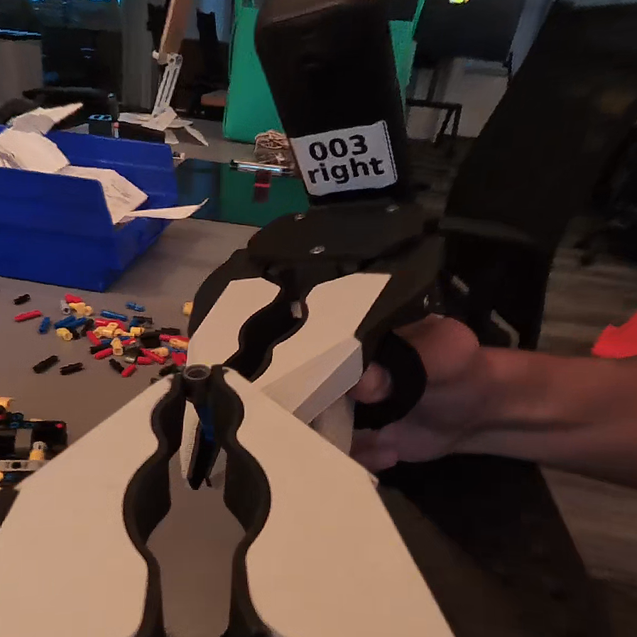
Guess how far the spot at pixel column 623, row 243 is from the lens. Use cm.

About 407.3 cm

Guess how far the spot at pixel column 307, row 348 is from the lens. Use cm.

About 18.1 cm

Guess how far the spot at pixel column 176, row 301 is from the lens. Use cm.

About 53.2 cm

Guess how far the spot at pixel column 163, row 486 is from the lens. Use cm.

About 9.7 cm

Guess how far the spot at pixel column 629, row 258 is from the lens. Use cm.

About 393.7 cm

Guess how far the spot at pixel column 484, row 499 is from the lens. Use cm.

About 30.8 cm

